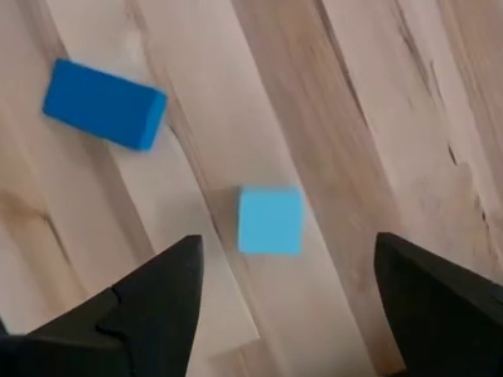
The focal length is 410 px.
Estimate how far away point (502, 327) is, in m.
0.060
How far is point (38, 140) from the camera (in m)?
0.216
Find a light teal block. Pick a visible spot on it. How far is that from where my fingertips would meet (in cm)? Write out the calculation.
Where the fingertips would meet: pixel (294, 249), depth ~ 10.9 cm
Light teal block: pixel (270, 204), depth ~ 19.1 cm
Ahead = object depth - fingertip depth = 19.1 - 10.9 = 8.2 cm
Right of the fingertips ~ -0.3 cm
Down from the fingertips ~ -0.7 cm
Straight-line distance = sqrt(ahead**2 + right**2 + down**2) = sqrt(8.2**2 + (-0.3)**2 + (-0.7)**2) = 8.2 cm
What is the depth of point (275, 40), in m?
0.212
